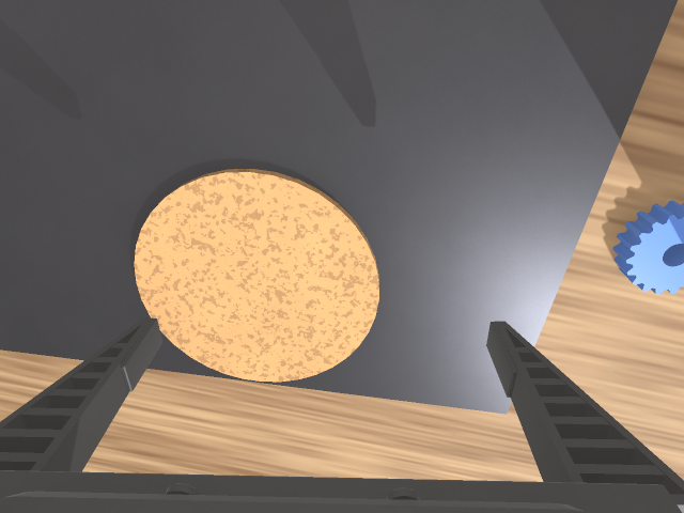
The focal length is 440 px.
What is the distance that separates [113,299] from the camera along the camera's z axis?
0.192 m

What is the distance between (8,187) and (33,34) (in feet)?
0.196

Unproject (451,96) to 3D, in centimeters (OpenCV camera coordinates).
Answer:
(3.6, -5.2, 14.5)

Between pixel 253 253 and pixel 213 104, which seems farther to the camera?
pixel 253 253

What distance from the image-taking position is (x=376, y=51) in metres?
0.140

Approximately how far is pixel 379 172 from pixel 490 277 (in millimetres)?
62

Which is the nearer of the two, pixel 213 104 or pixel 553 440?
pixel 553 440

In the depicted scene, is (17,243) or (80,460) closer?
(80,460)

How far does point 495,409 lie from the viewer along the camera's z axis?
0.210 m

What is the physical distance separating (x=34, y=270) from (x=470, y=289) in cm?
18.2

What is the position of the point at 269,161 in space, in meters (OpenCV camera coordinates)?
(-0.026, -0.034, 0.159)

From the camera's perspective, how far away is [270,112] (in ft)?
0.494

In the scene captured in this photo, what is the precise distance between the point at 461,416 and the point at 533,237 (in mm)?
100

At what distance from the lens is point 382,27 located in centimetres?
13.6

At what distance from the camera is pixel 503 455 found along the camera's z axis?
228mm

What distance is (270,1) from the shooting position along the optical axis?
0.135 metres

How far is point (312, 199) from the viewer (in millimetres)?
160
